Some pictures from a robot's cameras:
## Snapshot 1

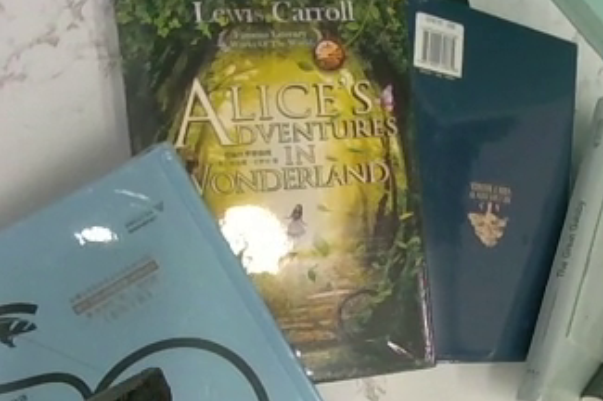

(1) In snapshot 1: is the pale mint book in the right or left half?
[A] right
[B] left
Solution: [B]
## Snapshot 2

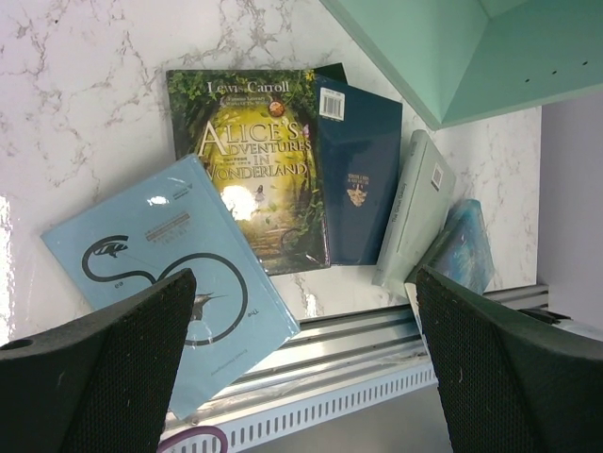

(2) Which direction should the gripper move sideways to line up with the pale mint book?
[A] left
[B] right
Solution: [A]
